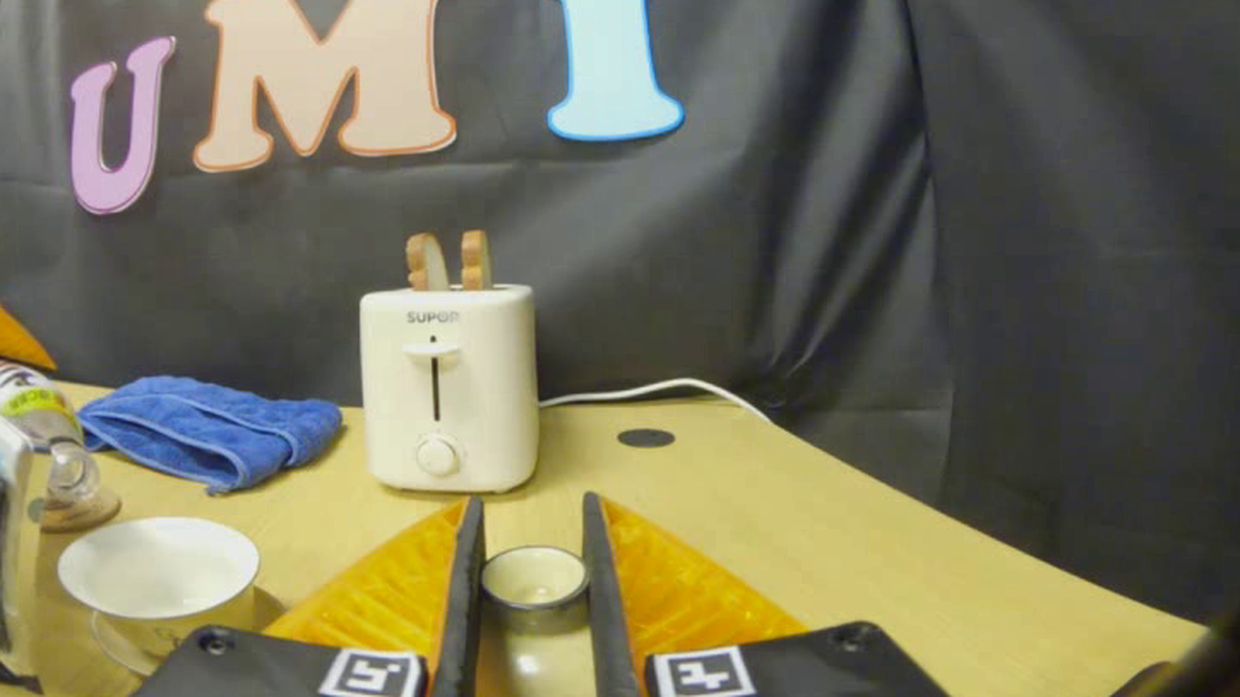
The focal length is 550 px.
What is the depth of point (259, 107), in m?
0.689
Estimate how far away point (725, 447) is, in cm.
52.4
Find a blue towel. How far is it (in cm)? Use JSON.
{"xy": [192, 428], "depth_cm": 41.6}
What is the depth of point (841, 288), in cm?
67.3
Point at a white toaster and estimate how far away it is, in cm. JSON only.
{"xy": [444, 339], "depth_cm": 42.0}
